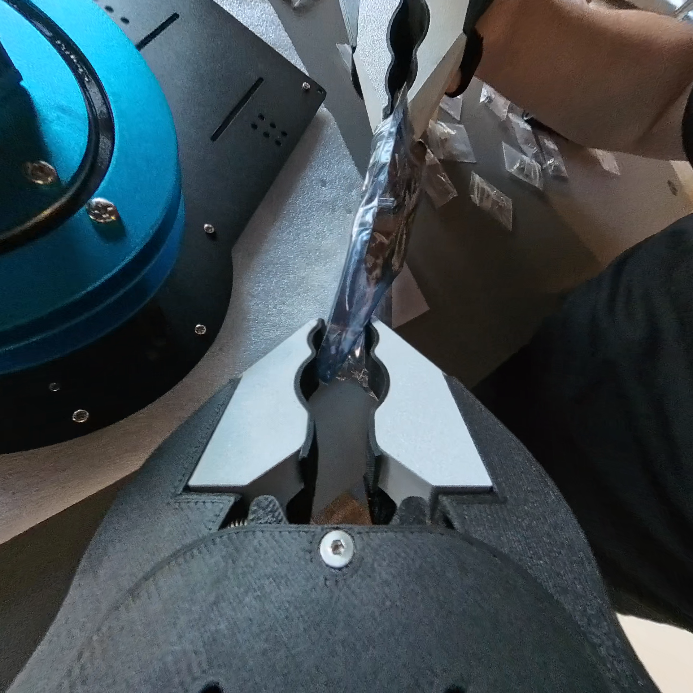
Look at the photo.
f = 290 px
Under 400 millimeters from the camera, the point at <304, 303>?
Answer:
yes
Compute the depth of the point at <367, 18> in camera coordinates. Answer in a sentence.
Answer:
It's about 166 millimeters away.
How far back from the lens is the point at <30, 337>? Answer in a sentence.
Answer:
The point at <30, 337> sits about 71 millimeters away.
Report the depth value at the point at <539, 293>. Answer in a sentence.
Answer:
Its depth is about 298 millimeters.
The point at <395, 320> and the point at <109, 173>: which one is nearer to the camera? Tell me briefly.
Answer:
The point at <109, 173>.
